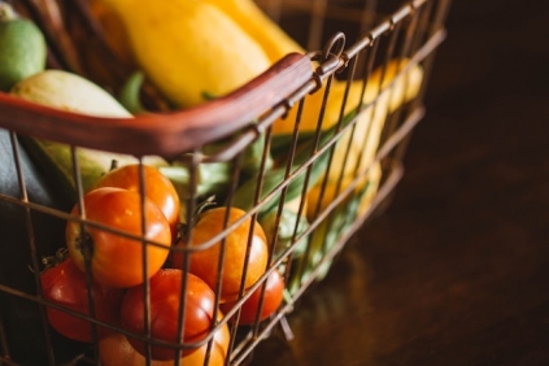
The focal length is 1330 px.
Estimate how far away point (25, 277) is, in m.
0.745
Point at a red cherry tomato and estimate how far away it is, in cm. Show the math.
Position in the image: (118, 245)
Edge pixels: (75, 207), (160, 268)
Size in the image = √((160 - 75)² + (268 - 207)²) = 105 px
Physical size ≈ 5.3 cm
Depth = focal length · physical size / size in the image = 1330 · 5.3 / 105 = 67.1 cm
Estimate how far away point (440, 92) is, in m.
1.185
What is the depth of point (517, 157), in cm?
106.1
